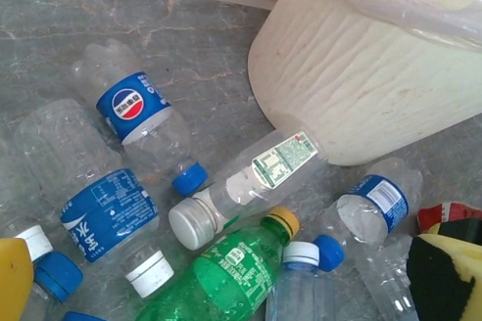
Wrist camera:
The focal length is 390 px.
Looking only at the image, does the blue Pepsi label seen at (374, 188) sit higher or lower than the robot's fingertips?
Higher.

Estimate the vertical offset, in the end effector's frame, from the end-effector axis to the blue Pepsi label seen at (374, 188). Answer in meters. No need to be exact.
Down by 0.17 m.

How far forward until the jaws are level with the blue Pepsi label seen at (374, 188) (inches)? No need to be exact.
10 in.

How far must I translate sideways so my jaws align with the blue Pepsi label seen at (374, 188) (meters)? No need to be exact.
Right by 0.16 m.

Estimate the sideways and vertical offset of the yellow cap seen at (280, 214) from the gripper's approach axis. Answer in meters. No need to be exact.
Right by 0.06 m, down by 0.16 m.

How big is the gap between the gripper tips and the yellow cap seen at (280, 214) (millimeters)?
269 mm.

